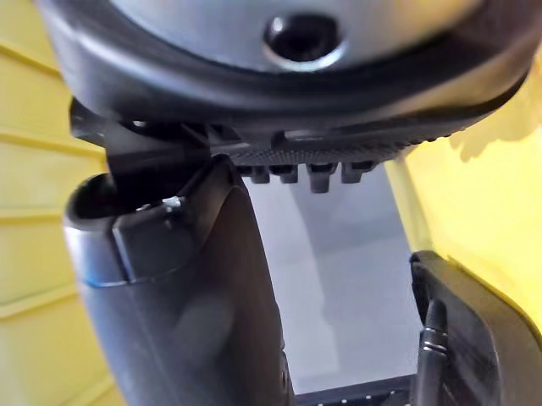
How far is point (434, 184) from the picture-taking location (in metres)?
0.139

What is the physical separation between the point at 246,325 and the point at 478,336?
8.8 centimetres

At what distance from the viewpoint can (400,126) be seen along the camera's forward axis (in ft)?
0.215

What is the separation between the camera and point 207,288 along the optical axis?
0.205ft

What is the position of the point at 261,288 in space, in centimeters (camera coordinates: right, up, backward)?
(-0.5, -2.7, -8.6)

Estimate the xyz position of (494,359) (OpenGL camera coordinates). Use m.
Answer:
(0.074, -0.052, -0.086)

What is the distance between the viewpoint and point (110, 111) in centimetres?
6.2

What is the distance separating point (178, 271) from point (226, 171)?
3.2cm

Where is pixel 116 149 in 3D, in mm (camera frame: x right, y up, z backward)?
(-42, 15, -69)

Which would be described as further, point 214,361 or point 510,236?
point 510,236

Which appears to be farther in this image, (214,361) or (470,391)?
(470,391)

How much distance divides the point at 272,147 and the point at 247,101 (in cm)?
2.5

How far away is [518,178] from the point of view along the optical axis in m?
0.100

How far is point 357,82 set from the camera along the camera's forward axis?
2.15 inches

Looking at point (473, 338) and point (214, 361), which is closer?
point (214, 361)

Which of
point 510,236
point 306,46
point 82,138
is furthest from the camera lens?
point 510,236

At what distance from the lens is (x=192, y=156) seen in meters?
0.070

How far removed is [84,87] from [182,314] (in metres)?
0.057

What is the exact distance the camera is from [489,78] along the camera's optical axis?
0.056 metres

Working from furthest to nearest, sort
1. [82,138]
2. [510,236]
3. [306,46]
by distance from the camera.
[510,236], [82,138], [306,46]

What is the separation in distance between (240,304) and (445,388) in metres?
0.103

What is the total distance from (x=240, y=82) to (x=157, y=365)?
0.070 m

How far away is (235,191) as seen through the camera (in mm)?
79
